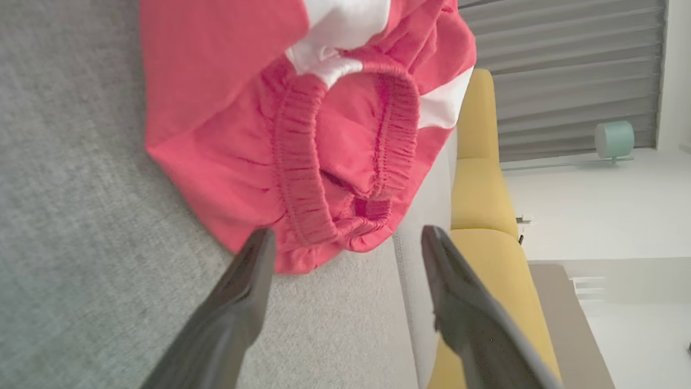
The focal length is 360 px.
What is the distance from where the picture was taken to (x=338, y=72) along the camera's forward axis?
12.6 centimetres

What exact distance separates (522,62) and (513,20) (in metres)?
0.365

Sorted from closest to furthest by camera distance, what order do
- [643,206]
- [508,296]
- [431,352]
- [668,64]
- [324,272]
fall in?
[324,272]
[431,352]
[508,296]
[643,206]
[668,64]

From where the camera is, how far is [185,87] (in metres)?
0.097

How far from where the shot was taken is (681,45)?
2824 mm

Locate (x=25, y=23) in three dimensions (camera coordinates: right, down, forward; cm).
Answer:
(-7.7, -4.1, 8.5)

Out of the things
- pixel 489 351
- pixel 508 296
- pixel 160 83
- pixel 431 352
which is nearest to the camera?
pixel 489 351

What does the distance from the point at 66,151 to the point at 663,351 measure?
2.180 metres

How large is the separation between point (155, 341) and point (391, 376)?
27.3cm

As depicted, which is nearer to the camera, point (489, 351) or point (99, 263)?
point (489, 351)

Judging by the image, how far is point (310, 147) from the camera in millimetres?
126

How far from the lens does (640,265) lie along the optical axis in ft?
5.743

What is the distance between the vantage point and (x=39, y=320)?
3.27 inches

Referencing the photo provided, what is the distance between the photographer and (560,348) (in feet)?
4.419

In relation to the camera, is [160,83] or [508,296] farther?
[508,296]

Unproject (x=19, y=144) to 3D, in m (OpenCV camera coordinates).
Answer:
(-0.076, -0.012, 0.082)

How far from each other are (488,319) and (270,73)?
10.6cm

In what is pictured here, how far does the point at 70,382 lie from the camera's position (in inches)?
3.46

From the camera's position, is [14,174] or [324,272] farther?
[324,272]

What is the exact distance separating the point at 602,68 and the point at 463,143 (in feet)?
4.921

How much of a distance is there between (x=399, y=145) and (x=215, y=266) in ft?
0.304

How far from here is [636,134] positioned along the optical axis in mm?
3199

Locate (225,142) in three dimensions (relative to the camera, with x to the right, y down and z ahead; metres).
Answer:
(-0.040, -0.017, 0.122)
